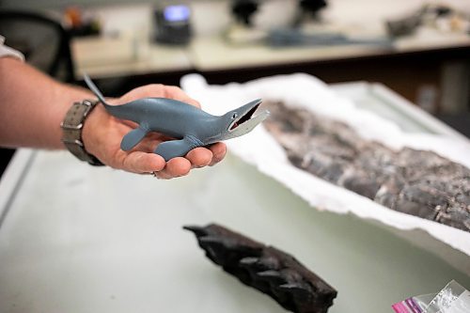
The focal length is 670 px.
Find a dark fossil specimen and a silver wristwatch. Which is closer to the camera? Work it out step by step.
Dark fossil specimen: at (265, 269), depth ≈ 63.4 cm
Silver wristwatch: at (76, 131), depth ≈ 70.0 cm
Compare the depths: 63.4 < 70.0
Closer: dark fossil specimen
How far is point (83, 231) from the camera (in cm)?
73.7
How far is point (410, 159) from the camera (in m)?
0.77
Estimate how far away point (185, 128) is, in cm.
59.3
